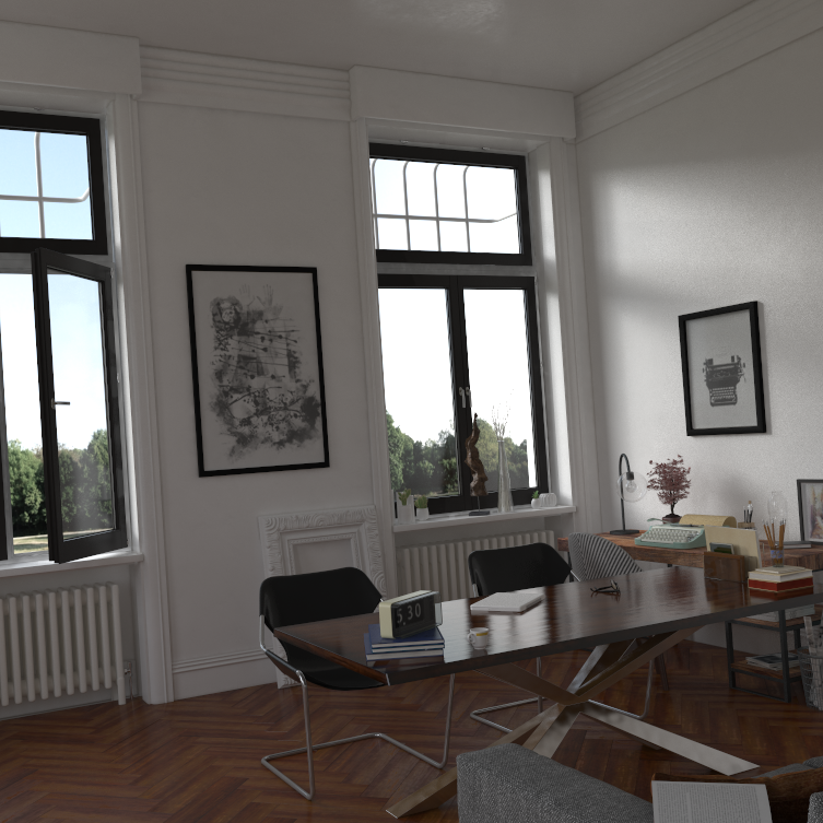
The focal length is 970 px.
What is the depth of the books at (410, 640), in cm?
346.9
